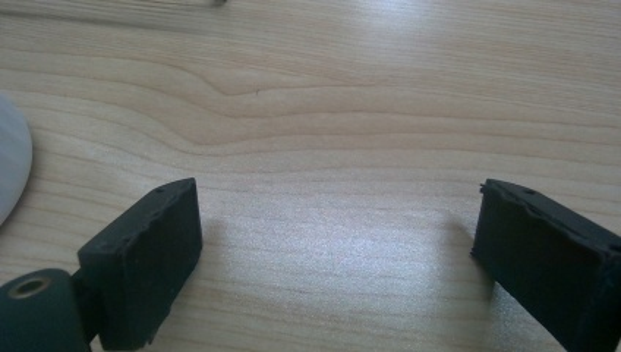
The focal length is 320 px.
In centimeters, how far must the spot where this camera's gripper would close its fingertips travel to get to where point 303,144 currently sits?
2.2

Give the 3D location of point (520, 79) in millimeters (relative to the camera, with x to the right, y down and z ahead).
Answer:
(88, -40, 132)

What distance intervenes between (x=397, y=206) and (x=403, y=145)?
0.02 m

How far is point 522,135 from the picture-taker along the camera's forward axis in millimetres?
120

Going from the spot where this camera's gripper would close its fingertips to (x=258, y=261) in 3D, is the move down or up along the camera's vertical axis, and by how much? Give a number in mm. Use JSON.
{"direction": "down", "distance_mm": 20}

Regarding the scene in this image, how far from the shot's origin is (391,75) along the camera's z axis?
13.4cm

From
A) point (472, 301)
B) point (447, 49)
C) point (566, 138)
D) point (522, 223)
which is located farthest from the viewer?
point (447, 49)

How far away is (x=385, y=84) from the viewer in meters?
0.13

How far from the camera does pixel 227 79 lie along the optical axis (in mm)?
133

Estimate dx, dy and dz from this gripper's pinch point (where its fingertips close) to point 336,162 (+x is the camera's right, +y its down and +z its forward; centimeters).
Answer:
(0.1, -1.1, 0.3)

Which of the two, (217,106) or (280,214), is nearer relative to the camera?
(280,214)

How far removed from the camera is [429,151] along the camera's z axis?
0.12 metres

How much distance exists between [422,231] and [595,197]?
62 mm

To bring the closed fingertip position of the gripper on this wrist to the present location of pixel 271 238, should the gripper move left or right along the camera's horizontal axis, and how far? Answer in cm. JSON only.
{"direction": "left", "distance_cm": 2.1}

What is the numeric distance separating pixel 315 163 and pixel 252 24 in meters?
0.08

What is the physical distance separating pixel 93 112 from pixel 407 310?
0.14 metres

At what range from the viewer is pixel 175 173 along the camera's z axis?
0.11 metres

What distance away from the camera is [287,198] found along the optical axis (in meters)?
0.11

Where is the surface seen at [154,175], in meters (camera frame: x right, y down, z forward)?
(-0.055, 0.000, 0.113)

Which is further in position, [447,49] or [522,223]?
[447,49]

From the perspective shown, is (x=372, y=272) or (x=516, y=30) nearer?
(x=372, y=272)

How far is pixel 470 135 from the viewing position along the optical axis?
12.0cm

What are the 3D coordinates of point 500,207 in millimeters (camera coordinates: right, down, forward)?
(47, 8, 77)

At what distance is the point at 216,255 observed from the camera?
0.10 m

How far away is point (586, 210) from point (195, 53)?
16.1cm

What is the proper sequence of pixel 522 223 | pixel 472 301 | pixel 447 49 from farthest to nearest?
pixel 447 49 > pixel 472 301 > pixel 522 223

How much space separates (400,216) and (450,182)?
2.3 cm
